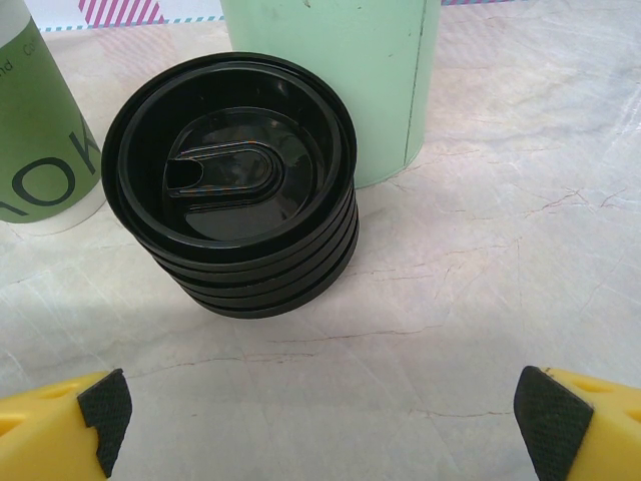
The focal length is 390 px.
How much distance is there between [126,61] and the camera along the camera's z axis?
342 millimetres

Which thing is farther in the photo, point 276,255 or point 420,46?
point 420,46

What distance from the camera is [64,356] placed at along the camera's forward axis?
0.175m

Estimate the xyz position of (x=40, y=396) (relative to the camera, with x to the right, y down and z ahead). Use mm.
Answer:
(-54, 30, 77)

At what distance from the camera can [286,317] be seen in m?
0.177

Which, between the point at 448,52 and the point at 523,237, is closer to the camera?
the point at 523,237

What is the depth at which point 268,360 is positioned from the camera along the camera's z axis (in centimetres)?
16.5

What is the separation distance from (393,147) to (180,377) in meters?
0.150

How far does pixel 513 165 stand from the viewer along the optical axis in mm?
221

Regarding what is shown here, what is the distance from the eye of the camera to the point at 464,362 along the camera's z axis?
157mm

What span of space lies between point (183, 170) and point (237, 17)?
2.79 inches

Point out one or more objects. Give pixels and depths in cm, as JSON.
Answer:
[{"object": "lids", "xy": [234, 215], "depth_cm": 15.3}]

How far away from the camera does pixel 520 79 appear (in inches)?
10.69

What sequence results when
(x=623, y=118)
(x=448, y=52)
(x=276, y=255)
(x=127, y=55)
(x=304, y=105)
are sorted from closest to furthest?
(x=276, y=255) → (x=304, y=105) → (x=623, y=118) → (x=448, y=52) → (x=127, y=55)

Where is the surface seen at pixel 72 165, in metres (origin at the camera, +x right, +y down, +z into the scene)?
(-0.130, -0.041, 0.209)

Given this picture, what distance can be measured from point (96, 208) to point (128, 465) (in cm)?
14.6

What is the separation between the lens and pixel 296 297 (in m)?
0.159

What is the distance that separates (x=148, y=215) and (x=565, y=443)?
0.129 meters
